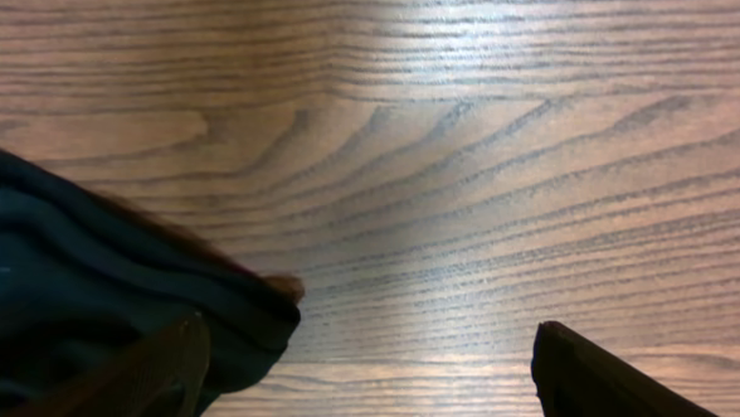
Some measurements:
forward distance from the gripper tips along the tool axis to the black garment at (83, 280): 0.064 m.
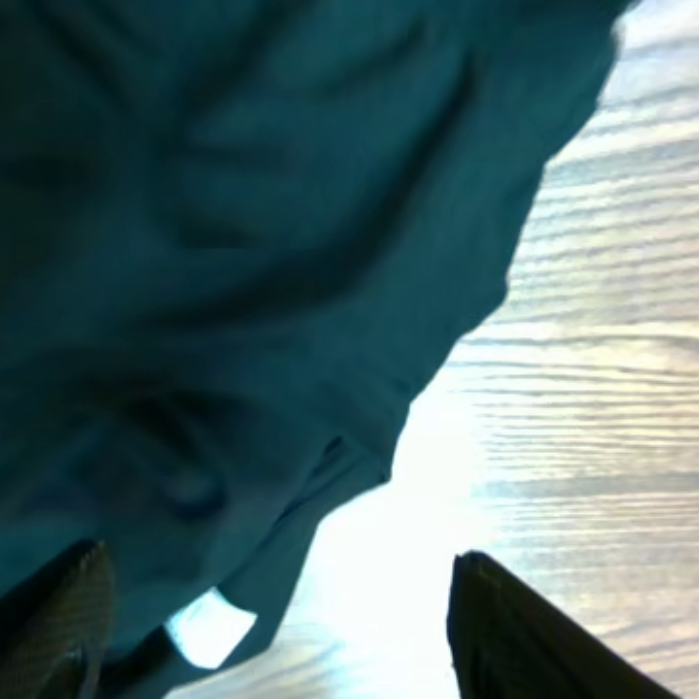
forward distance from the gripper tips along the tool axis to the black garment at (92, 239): 0.123 m.
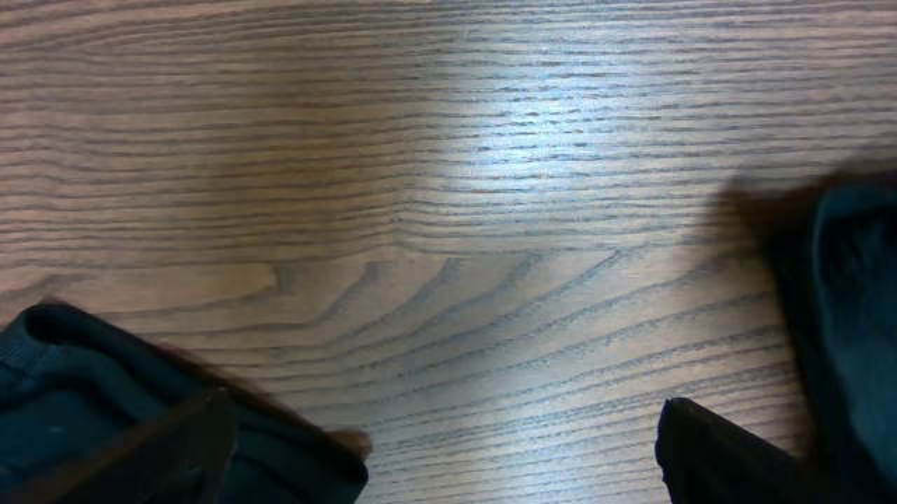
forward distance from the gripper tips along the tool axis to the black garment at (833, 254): 0.081 m.
